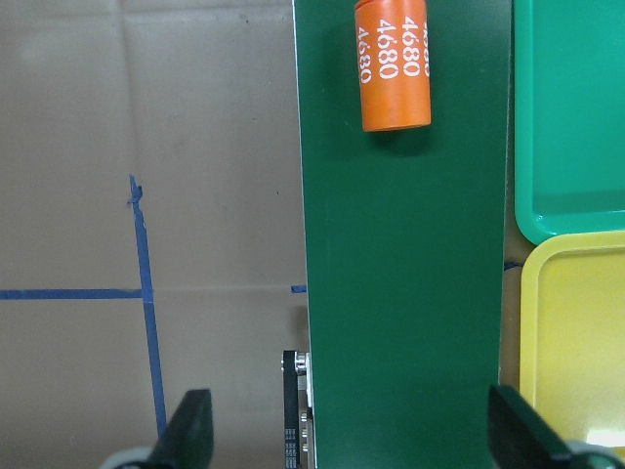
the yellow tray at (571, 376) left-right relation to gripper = right
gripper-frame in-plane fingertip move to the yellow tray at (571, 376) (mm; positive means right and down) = (231, 101)
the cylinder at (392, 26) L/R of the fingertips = right
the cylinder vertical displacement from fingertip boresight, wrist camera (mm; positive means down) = -174
